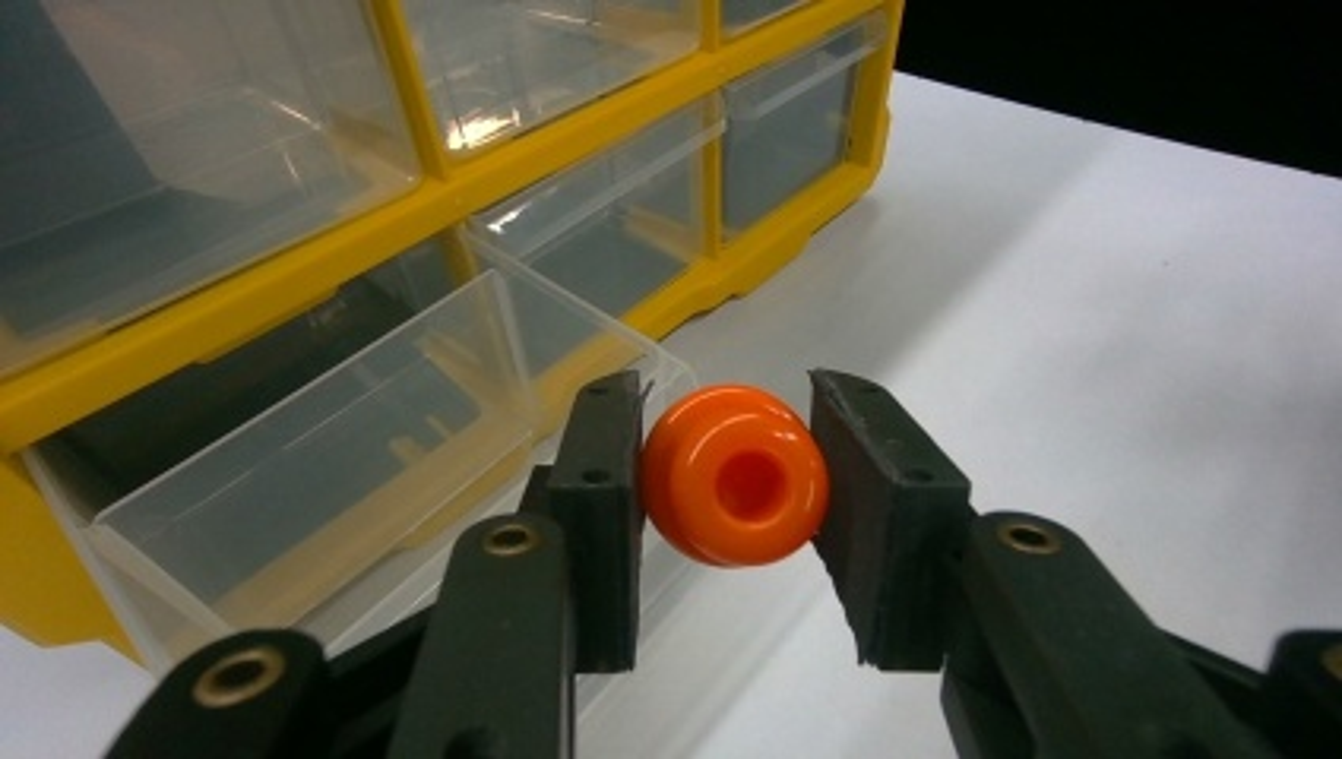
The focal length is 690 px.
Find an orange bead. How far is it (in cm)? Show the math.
Pixel: (732, 475)
Endpoints: (734, 387), (734, 564)
Apparent span = 564 − 387 = 177 px
Real span ≈ 2.2 cm
Distance = focal length × real span ÷ apparent span = 690 × 2.2 ÷ 177 = 8.6 cm
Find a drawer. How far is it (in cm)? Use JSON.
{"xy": [340, 460], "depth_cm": 18.8}
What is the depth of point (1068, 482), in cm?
25.7
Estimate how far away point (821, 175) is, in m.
0.37
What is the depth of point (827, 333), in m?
0.32
